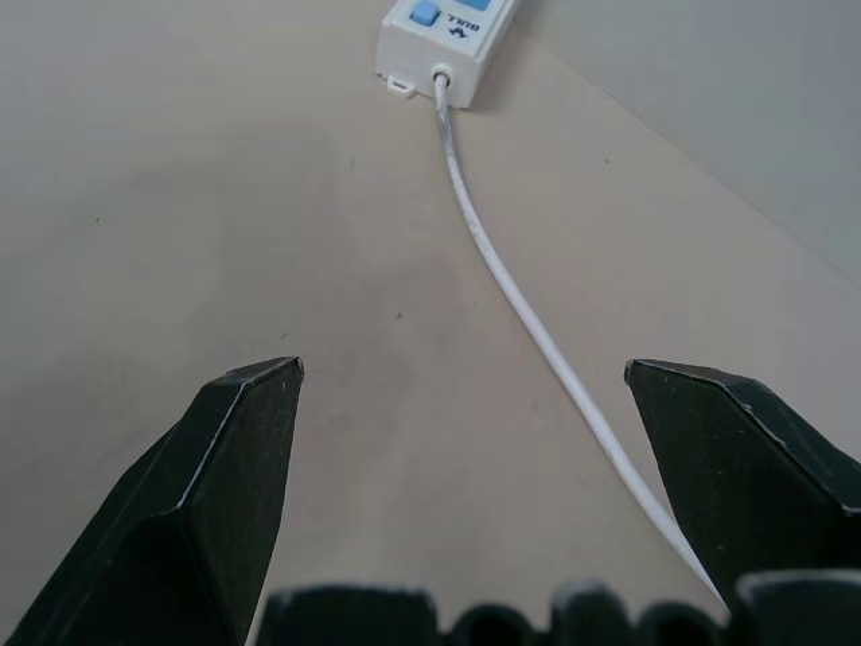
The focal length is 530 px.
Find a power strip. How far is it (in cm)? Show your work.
Pixel: (428, 37)
Edges: (381, 33), (491, 54)
Size in the image = √((491 − 381)² + (54 − 33)²) = 112 px
True size ≈ 6.0 cm
Depth = focal length × true size / size in the image = 530 × 6.0 / 112 = 28.4 cm
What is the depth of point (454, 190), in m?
0.272
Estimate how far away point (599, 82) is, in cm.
35.7
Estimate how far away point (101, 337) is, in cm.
19.2
